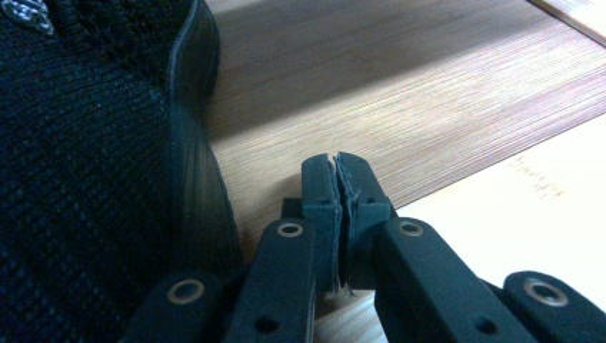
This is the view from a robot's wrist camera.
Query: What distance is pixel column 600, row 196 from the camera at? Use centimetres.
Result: It's roughly 11.4 cm from the lens.
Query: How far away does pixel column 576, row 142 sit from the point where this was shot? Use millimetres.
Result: Looks like 123 mm.
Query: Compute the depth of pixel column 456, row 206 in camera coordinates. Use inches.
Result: About 4.4 in from the camera.
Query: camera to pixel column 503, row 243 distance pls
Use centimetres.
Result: I'd estimate 10.6 cm.
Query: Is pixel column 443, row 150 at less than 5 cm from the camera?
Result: Nope
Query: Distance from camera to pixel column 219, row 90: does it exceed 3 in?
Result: Yep
